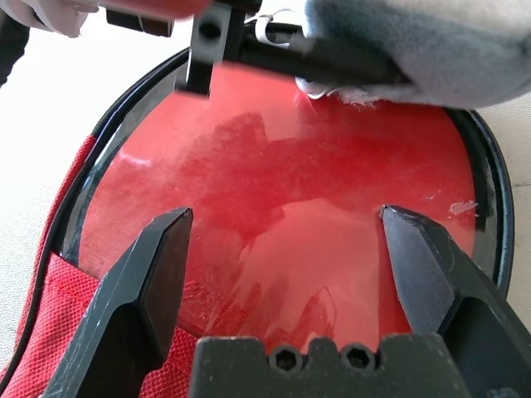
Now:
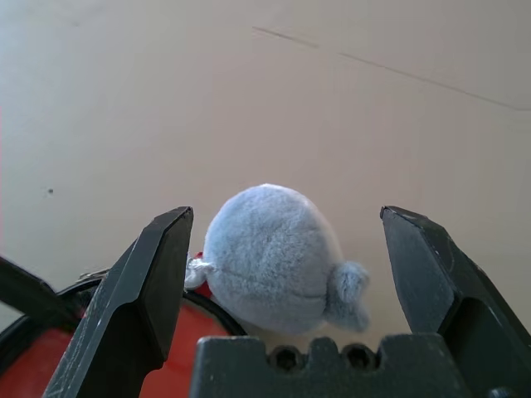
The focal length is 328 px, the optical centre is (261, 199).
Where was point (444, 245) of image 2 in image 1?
on the gripper
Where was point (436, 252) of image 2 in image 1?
on the gripper
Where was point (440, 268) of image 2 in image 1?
on the gripper
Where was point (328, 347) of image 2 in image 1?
on the gripper
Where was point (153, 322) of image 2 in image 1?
on the gripper
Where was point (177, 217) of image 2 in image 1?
on the gripper
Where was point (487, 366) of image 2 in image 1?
on the gripper
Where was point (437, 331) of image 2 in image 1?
on the gripper
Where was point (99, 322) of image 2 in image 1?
on the gripper
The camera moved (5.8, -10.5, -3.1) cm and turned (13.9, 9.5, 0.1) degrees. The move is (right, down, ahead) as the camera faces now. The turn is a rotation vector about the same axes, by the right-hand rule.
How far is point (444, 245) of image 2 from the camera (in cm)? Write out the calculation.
In image 1: it moves with the camera, so can't triangulate
Depth ≈ 9.2 cm
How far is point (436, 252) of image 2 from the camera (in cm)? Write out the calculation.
In image 1: it moves with the camera, so can't triangulate
Depth ≈ 9.0 cm
